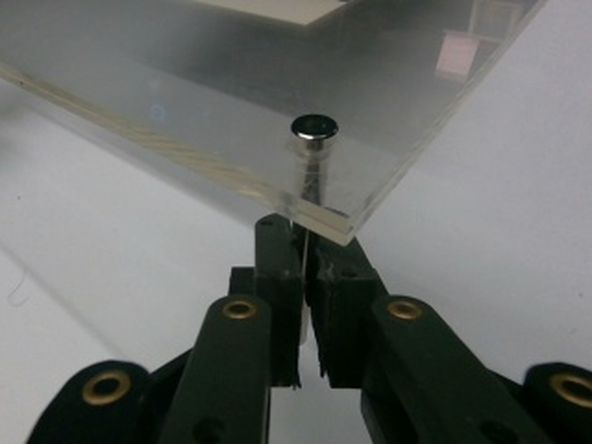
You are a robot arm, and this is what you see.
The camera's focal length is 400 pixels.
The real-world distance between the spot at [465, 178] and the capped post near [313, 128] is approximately 97 mm.
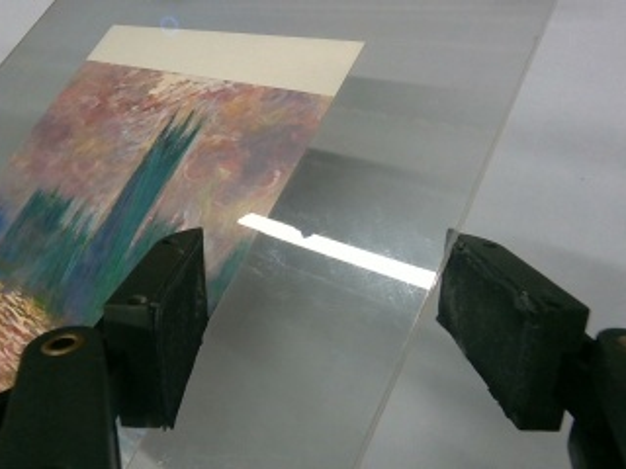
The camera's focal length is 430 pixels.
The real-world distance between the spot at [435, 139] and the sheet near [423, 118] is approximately 12 mm.
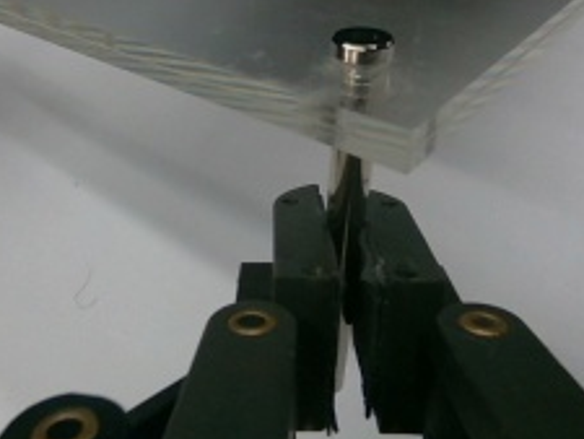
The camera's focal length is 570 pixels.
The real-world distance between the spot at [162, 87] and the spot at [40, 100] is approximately 62 mm.
